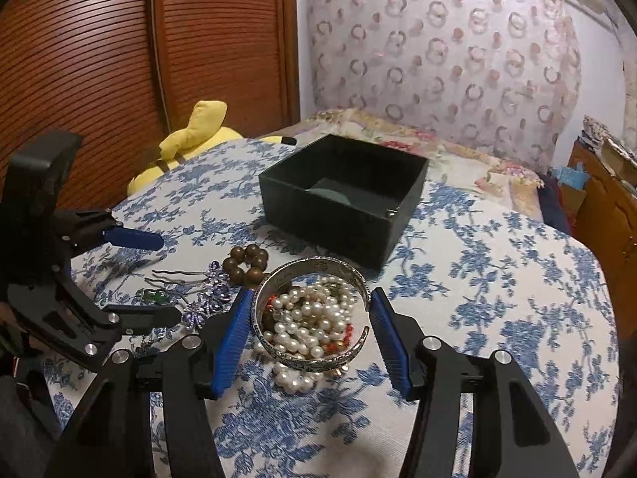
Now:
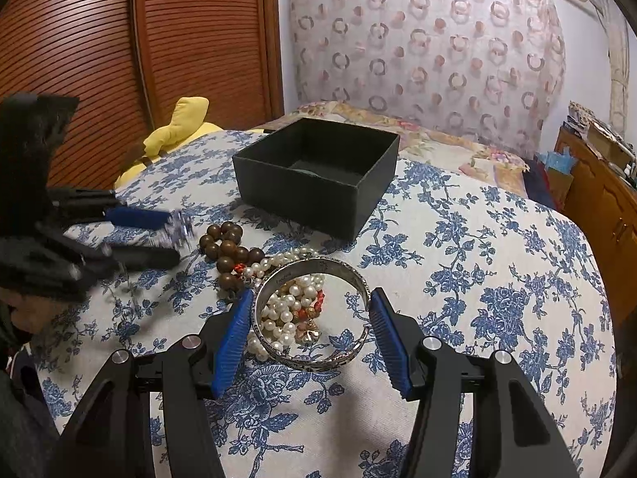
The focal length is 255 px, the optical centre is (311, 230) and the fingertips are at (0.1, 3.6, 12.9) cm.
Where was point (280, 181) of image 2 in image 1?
[309, 206]
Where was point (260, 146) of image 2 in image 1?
[286, 165]
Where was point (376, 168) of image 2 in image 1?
[408, 197]
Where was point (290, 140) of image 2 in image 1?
[315, 157]
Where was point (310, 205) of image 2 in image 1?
[339, 232]
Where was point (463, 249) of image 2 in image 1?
[486, 281]
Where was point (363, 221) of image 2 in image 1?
[391, 248]
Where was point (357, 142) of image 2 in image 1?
[385, 164]
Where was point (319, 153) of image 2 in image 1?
[346, 173]
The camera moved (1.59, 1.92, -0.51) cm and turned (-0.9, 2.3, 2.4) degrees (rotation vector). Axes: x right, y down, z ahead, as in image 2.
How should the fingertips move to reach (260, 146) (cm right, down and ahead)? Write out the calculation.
Same point in image 1: (286, 165)
Lens distortion: too large to triangulate
Estimated depth ~ 25.5 cm
Right of the camera ~ -5.4 cm
Down from the camera ~ -8.9 cm
From the fingertips = (right, down, depth) - fingertips = (-5.4, -8.9, 25.5) - (0.1, 3.6, 12.9) = (-5.5, -12.5, 12.6) cm
Between the fingers? no
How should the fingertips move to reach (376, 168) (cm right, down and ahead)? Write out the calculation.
Same point in image 1: (408, 197)
Lens distortion: small
Corrected for the turn = (408, 197) rotated by (0.9, -2.3, -2.4) degrees = (395, 190)
Disparity in y = 190 - 168 = 22 px
Pixels from centre = 190 - 230 = -40 px
Depth = (focal length * move down - pixels from centre * move ahead) / disparity = (255 * 1.92 - (-40) * (-0.51)) / 22 = (489.6 - 20.4) / 22 = 469.2 / 22 = 21.3 cm
Right of the camera ~ 5.7 cm
Down from the camera ~ -5.4 cm
From the fingertips = (right, down, depth) - fingertips = (5.7, -5.4, 21.3) - (0.1, 3.6, 12.9) = (5.6, -9.0, 8.4) cm
Between the fingers? no
